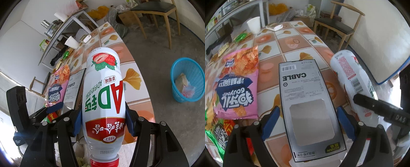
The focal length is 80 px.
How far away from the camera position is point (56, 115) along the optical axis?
23.5cm

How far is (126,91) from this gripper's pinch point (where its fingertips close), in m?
0.049

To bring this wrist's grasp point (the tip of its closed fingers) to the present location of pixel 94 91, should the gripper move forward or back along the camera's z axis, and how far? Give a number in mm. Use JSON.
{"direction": "back", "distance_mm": 36}

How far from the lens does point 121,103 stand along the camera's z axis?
0.090 metres

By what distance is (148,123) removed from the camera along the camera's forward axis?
0.064 m

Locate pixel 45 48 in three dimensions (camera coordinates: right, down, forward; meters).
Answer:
(-1.072, -0.660, 1.018)

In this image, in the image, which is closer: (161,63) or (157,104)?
(157,104)

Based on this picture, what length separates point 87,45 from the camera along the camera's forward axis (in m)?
0.359

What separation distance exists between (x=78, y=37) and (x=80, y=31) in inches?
4.80

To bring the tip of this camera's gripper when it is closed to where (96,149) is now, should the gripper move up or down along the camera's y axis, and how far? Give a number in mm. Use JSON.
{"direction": "down", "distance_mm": 46}

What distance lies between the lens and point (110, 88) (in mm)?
92

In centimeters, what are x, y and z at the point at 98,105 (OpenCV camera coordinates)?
(-0.7, 2.3, 8.4)

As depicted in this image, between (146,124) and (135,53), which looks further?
(135,53)

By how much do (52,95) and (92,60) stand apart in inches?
10.55

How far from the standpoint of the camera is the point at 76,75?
0.209 meters

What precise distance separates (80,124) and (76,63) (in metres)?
0.311

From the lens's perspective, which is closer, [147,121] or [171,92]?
[147,121]

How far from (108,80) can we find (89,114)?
0.045m

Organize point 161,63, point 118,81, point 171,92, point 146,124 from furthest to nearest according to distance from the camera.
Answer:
point 161,63 > point 171,92 > point 118,81 > point 146,124

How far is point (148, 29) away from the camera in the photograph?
75.7 cm

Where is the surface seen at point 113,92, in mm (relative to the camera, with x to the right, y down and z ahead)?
(9, 9, 90)

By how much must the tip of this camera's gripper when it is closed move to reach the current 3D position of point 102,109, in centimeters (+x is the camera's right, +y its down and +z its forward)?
(-0.3, -1.1, -4.7)

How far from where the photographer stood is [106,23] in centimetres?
37.1

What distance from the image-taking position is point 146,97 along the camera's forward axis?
0.127 metres

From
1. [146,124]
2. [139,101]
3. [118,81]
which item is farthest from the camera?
[139,101]

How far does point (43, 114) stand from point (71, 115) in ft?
0.478

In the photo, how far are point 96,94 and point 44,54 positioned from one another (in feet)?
4.689
